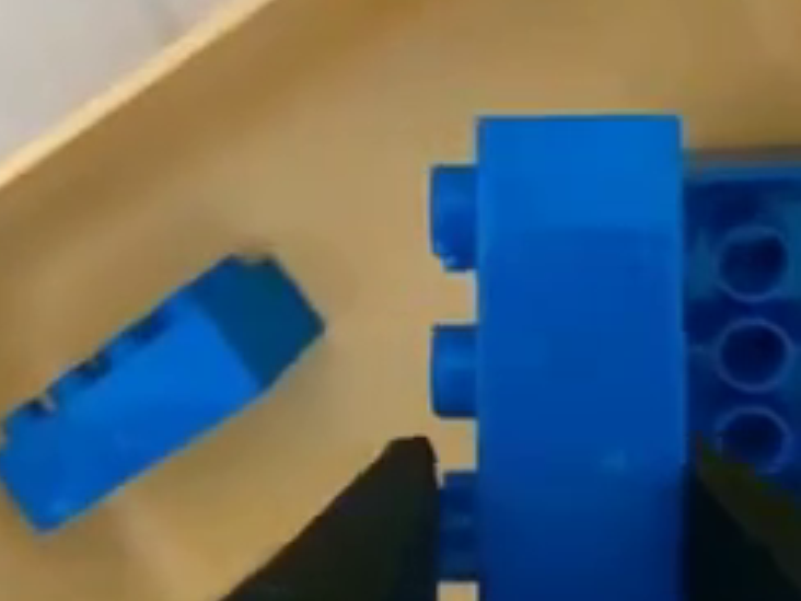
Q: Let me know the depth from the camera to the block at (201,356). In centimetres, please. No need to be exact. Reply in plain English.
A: The depth of the block at (201,356) is 19 cm.
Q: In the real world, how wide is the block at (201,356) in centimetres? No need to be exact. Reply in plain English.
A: From the image, the width of the block at (201,356) is estimated at 2 cm.
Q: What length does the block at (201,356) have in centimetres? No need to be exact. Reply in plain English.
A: The estimated length of the block at (201,356) is 7 cm.
